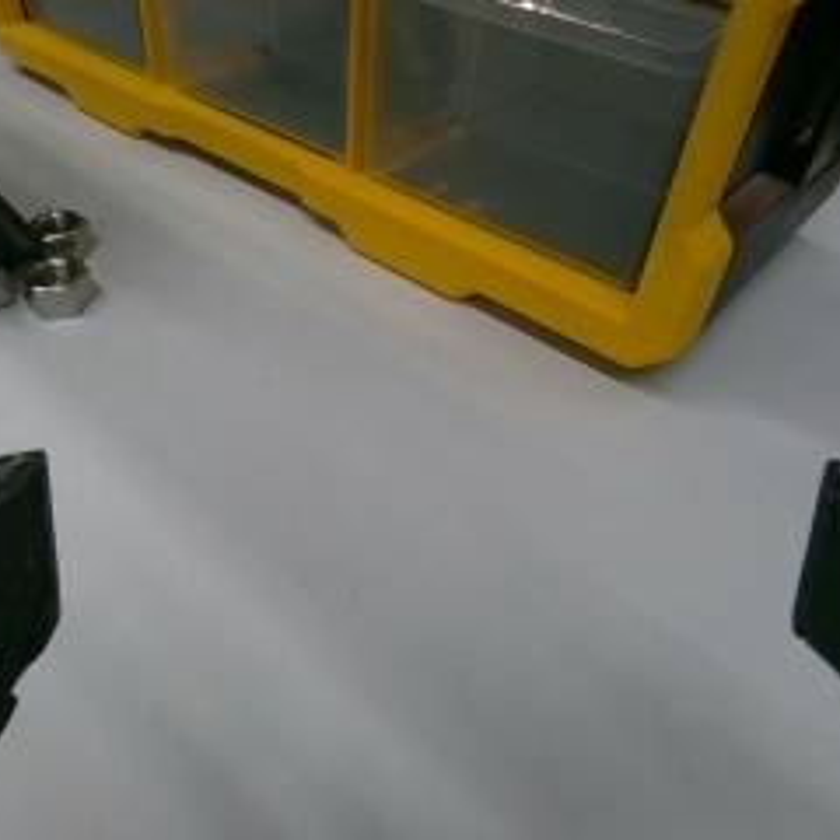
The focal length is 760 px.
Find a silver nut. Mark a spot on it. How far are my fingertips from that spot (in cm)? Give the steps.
Where the fingertips would meet: at (410, 465), depth ≈ 11.2 cm
Silver nut: at (57, 281), depth ≈ 26.0 cm
Ahead = object depth - fingertip depth = 26.0 - 11.2 = 14.8 cm
Right of the fingertips ≈ -10.9 cm
Down from the fingertips ≈ -5.4 cm
Straight-line distance = √(ahead² + right² + down²) = √(14.8² + (-10.9)² + (-5.4)²) = 19.2 cm
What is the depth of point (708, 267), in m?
0.203
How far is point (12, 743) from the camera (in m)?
0.155
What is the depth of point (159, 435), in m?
0.220
